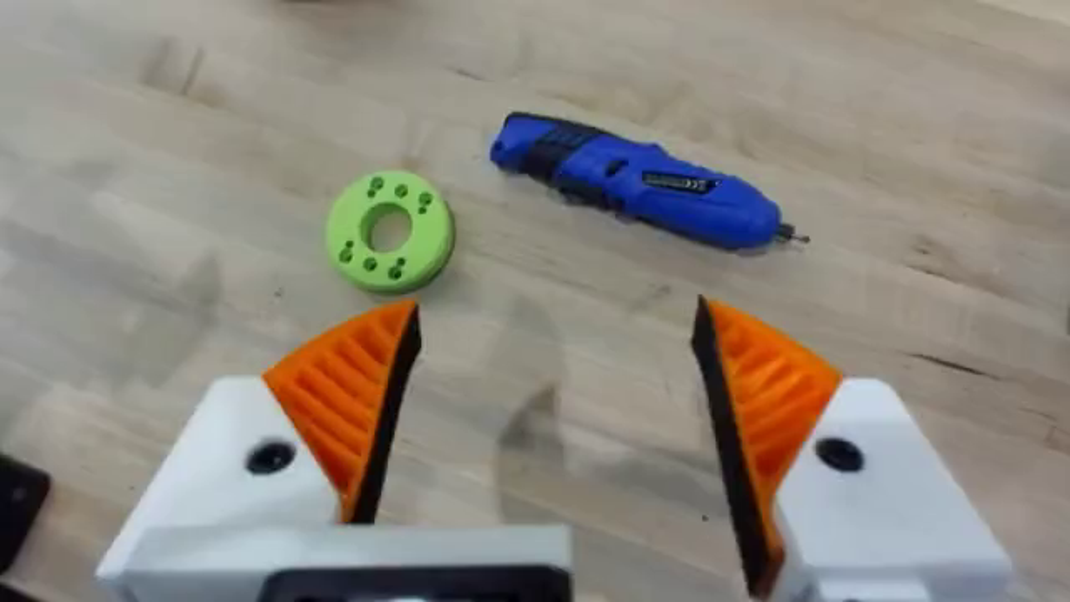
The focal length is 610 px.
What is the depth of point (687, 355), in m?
0.423
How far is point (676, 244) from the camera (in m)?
0.440
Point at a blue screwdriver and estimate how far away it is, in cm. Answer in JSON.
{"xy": [636, 173], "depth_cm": 41.1}
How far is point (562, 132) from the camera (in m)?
0.421
